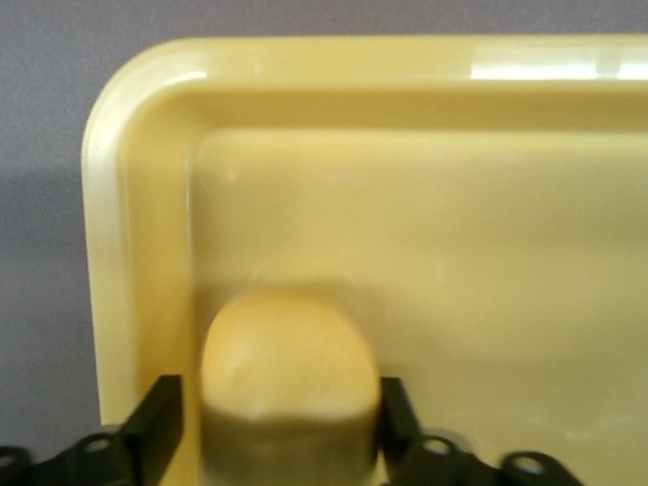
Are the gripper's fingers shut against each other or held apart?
The gripper is open, with its fingers held apart on either side of an object.
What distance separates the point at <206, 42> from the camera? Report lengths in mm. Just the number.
142
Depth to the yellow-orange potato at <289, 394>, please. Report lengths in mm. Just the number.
138
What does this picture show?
A rounded yellow-orange object sits between two black gripper fingers over a yellow tray on a grey surface.
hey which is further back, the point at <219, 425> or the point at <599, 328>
point at <599, 328>
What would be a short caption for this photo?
Gripper around a rounded object in a yellow tray
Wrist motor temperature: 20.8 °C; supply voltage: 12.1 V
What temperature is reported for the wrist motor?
The wrist motor temperature is 20.8 °C.
